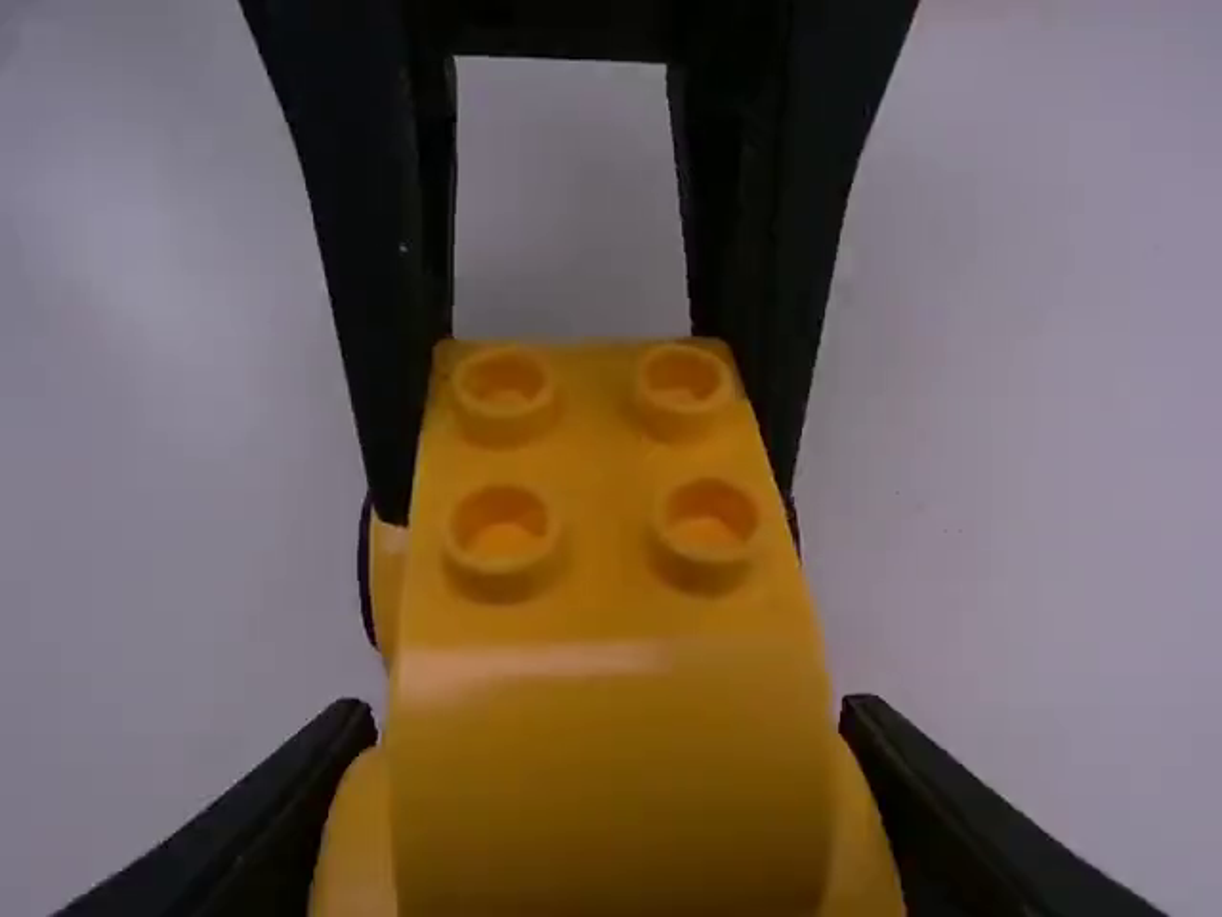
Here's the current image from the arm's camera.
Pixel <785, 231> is 7 cm above the table.
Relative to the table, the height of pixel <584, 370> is 6 cm.
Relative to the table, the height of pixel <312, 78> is 8 cm.
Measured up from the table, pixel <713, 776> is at 5 cm.
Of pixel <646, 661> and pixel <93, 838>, pixel <93, 838> is lower.
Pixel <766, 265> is 7 cm above the table.
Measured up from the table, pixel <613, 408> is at 6 cm.
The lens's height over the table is 11 cm.
